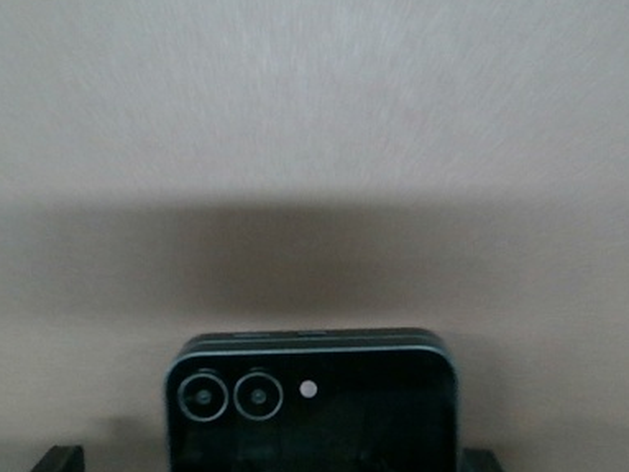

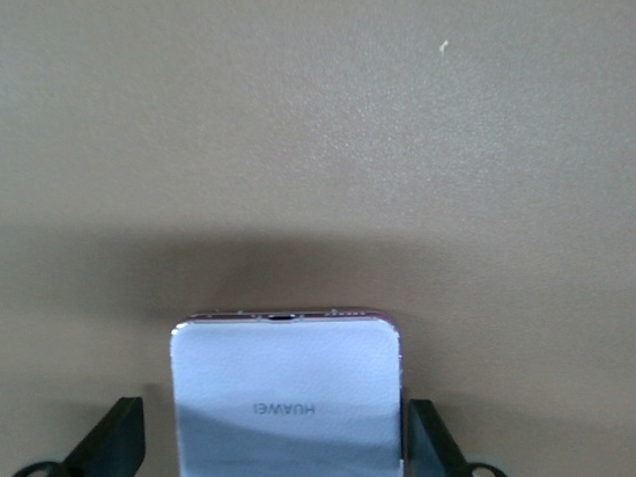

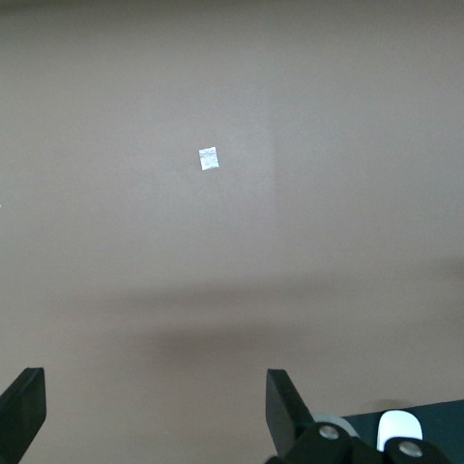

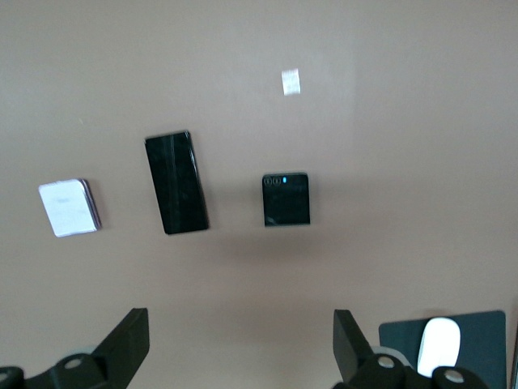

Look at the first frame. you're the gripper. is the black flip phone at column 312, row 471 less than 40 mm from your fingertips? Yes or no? yes
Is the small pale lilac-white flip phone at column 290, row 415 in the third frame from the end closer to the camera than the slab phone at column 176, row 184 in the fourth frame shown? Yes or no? yes
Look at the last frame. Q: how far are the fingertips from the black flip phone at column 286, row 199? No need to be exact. 324 mm
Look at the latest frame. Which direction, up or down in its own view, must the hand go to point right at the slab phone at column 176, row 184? up
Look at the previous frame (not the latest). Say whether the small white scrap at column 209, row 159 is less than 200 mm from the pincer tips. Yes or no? no
